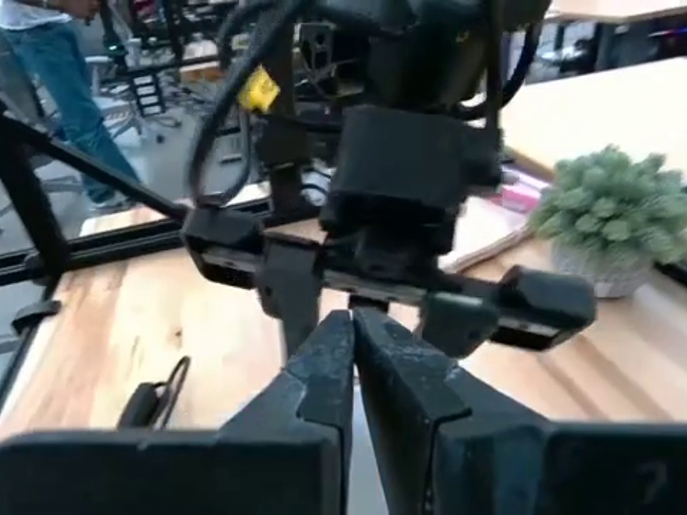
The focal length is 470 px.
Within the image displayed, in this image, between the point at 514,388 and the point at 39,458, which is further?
the point at 514,388

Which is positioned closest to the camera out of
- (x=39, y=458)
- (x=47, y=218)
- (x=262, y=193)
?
(x=39, y=458)

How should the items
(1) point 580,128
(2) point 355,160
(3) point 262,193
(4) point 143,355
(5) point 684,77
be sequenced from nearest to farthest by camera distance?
(2) point 355,160 < (4) point 143,355 < (3) point 262,193 < (1) point 580,128 < (5) point 684,77

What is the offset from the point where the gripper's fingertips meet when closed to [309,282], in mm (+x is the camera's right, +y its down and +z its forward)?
(-18, -7, 111)

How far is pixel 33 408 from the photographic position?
441 millimetres

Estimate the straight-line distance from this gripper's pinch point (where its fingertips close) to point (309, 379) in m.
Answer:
0.039

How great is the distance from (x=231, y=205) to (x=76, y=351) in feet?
1.094

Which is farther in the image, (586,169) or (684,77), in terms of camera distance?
(684,77)

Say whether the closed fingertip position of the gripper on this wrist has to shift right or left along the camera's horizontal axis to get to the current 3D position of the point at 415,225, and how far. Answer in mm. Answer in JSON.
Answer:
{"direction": "right", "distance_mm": 31}

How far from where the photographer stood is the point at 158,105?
6.740 ft

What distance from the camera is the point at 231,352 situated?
0.489m

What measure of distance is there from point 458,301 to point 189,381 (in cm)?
33.5

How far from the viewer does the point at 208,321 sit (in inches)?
21.12

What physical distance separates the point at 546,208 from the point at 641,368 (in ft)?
0.573

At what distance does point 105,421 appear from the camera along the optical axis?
16.65 inches

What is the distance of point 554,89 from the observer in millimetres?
1204

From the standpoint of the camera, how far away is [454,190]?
0.209m

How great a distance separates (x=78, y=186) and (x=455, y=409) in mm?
3237

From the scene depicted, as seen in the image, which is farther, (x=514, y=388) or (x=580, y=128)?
(x=580, y=128)

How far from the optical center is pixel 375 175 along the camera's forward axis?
0.209m

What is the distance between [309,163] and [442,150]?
0.504 m

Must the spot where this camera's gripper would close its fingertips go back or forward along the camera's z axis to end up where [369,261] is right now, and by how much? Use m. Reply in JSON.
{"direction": "forward", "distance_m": 0.109}

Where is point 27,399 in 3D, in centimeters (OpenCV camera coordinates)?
(-32.2, 14.5, 45.1)

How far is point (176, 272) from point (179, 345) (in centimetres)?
15.7

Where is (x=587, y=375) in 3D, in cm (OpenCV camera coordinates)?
(21.6, 10.5, 43.3)

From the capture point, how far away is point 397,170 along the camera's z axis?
0.209 metres

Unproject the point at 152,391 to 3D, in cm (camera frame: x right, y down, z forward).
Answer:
(-17.8, 12.5, 42.2)
